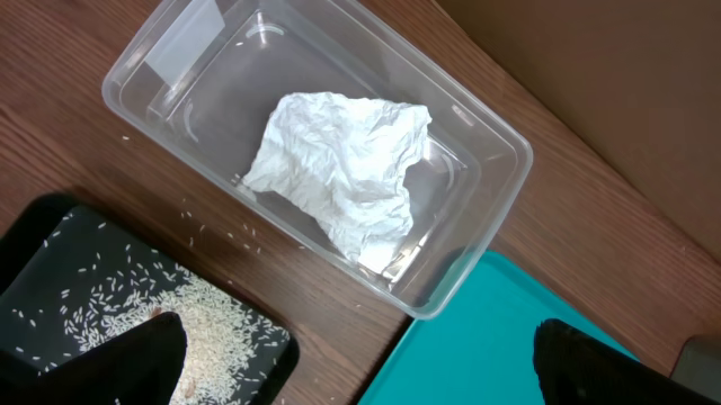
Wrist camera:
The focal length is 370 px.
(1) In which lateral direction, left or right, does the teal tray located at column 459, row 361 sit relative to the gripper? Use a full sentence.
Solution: To grasp the teal tray located at column 459, row 361, the jaws have to slide right.
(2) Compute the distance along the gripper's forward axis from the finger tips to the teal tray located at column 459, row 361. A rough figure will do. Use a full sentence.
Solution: For the fingertips to be even with the teal tray located at column 459, row 361, the arm must advance 22 centimetres.
